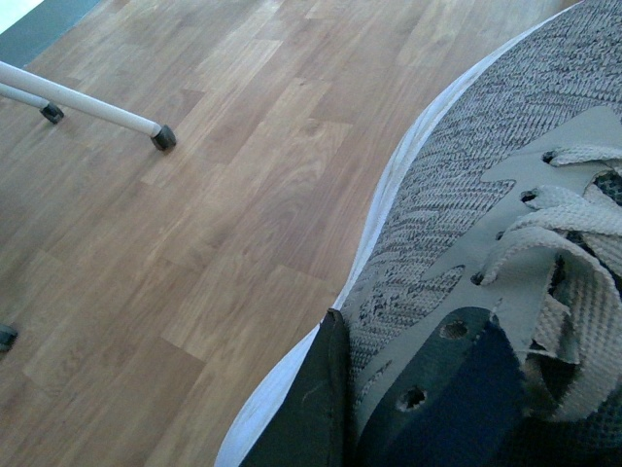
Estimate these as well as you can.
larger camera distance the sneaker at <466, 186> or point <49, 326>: Point <49, 326>
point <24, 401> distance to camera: 68.5 cm
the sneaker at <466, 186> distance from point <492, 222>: 1.7 cm
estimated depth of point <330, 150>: 77.9 cm
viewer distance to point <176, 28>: 129.3 cm
